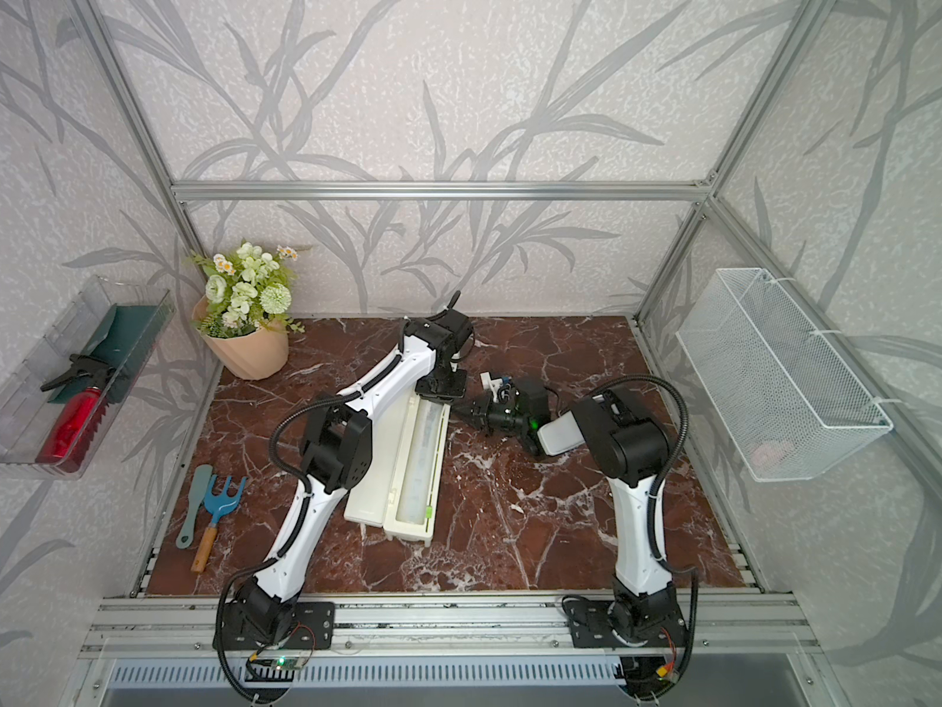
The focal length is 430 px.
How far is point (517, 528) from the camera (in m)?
0.86
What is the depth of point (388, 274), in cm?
116.9
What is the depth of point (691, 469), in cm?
94.4
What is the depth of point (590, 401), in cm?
64.6
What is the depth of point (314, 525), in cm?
63.1
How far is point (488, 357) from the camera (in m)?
1.14
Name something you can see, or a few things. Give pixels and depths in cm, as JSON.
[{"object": "white green artificial flowers", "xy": [264, 278], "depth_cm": 88.7}, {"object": "terracotta flower pot", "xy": [265, 350], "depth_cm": 97.1}]
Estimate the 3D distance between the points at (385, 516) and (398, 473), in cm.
8.8
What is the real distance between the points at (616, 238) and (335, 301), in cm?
76.1
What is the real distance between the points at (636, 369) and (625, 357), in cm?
4.1
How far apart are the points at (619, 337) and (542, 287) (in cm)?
24.8
